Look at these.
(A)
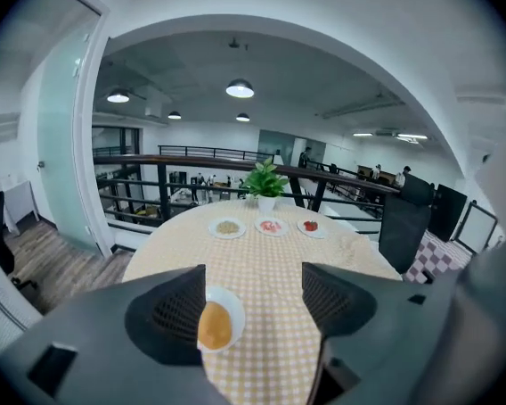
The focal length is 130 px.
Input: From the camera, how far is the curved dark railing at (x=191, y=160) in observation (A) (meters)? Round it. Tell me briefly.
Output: About 1.0 m.
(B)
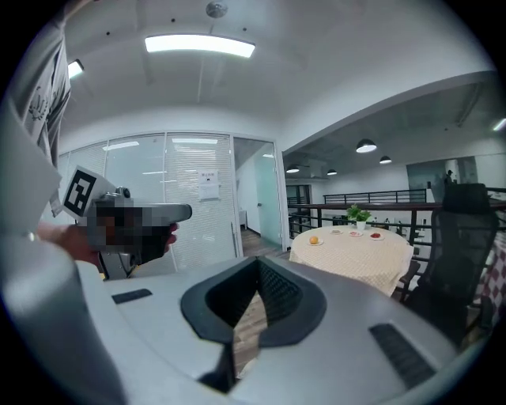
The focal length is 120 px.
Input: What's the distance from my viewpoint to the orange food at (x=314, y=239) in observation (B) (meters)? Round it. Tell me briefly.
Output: Somewhere near 0.9 m.
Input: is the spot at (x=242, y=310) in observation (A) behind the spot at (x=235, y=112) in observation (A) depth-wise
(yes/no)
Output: no
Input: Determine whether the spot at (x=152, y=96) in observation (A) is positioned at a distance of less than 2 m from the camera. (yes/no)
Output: no
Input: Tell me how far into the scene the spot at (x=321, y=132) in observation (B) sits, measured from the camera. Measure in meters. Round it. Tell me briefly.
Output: Roughly 1.7 m from the viewpoint.
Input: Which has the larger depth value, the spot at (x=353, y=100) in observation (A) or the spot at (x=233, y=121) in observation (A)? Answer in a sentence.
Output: That's the spot at (x=233, y=121) in observation (A).
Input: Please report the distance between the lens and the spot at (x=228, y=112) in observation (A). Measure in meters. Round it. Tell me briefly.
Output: 5.3 m, roughly.
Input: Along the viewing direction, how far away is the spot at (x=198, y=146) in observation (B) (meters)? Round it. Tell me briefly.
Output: Maybe 1.8 m.
